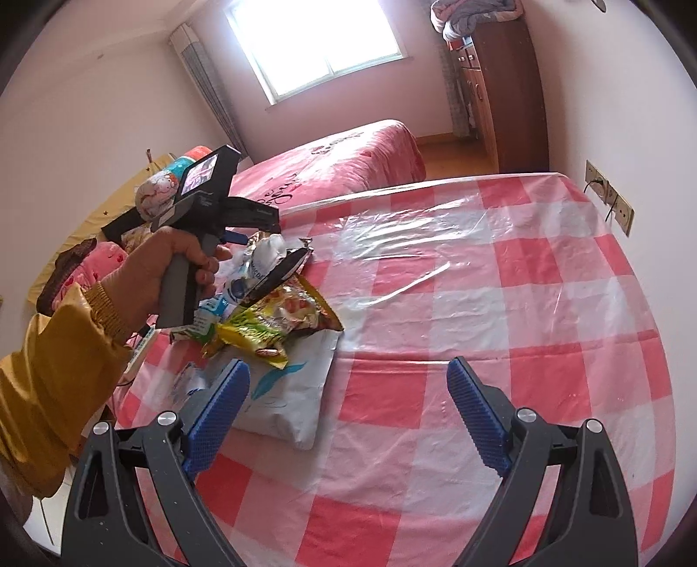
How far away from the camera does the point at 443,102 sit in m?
1.827

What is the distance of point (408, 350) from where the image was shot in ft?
0.617

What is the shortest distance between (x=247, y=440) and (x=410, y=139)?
155.2 centimetres

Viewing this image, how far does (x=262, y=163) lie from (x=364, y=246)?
179.7 cm

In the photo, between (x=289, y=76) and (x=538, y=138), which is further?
(x=289, y=76)

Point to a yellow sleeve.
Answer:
[47,371]

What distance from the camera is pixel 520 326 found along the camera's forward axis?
0.163 metres

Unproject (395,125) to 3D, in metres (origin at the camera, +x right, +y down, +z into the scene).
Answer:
(0.240, -0.882, 1.246)

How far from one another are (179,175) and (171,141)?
1.006m

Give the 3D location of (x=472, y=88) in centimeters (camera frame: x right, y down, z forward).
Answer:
(77.3, -126.6, 121.6)

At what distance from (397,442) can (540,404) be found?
0.304 ft

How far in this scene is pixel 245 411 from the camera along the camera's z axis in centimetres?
17.4

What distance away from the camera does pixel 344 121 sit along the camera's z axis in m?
2.207

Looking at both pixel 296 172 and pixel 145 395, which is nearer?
pixel 145 395

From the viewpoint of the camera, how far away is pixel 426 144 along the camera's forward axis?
6.964 feet

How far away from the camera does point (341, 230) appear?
33.0 centimetres

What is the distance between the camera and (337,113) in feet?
7.117

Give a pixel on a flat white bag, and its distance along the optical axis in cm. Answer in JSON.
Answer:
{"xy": [283, 392], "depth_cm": 17.3}

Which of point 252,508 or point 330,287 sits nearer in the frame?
point 252,508
